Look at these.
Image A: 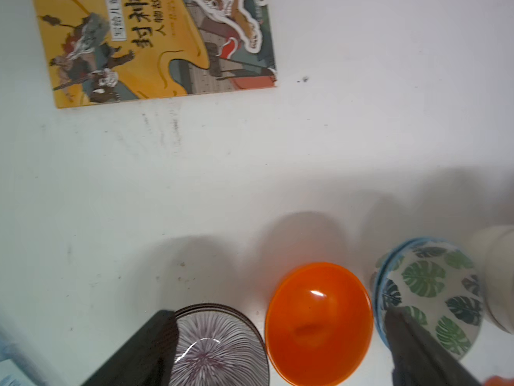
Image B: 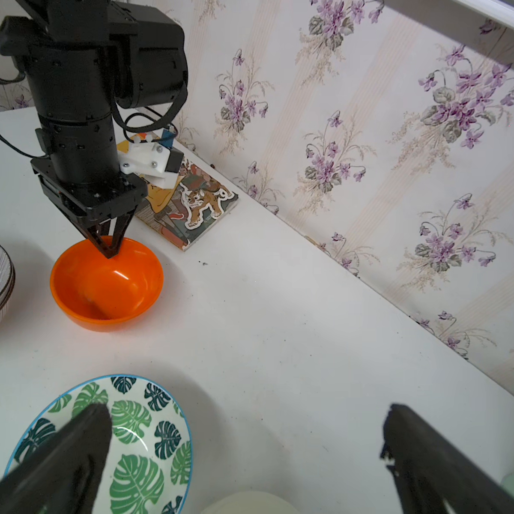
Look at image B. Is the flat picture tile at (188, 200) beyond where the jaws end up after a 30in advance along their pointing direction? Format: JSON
{"value": false}
